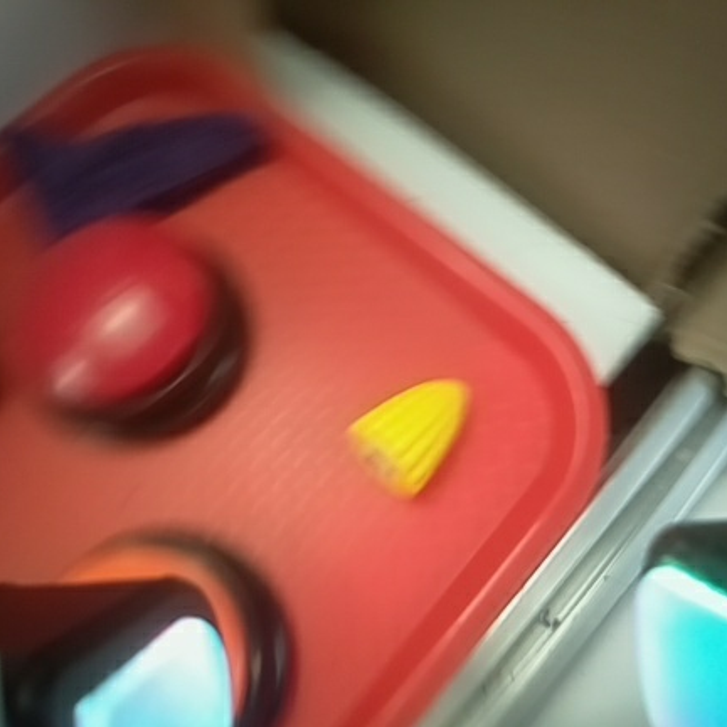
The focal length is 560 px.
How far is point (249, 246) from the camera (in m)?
0.235
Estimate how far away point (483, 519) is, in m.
0.206
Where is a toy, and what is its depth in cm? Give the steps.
Pixel: (413, 435)
Edge pixels: (390, 399), (447, 456)
Apparent size = sqrt((447 - 390)^2 + (456 - 399)^2) = 81 px
Physical size ≈ 2.8 cm
Depth = focal length * physical size / apparent size = 560 * 2.8 / 81 = 19.4 cm
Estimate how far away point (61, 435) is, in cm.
20.6
